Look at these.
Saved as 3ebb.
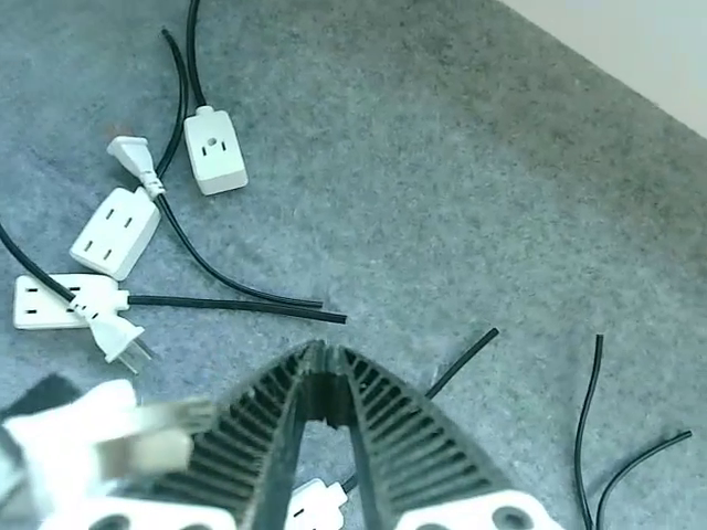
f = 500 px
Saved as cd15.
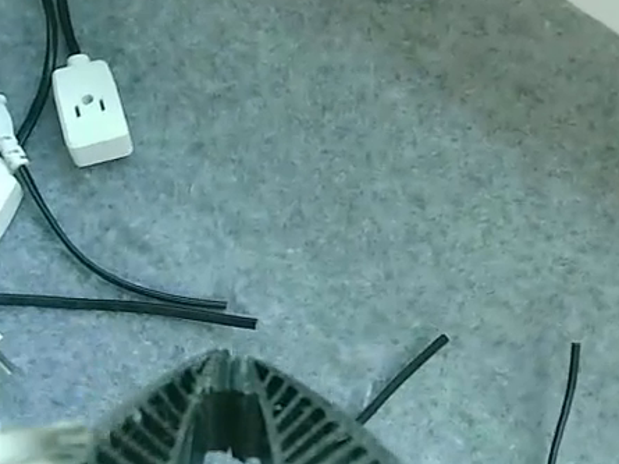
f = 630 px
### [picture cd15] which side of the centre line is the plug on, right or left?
left

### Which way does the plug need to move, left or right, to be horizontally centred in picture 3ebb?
right

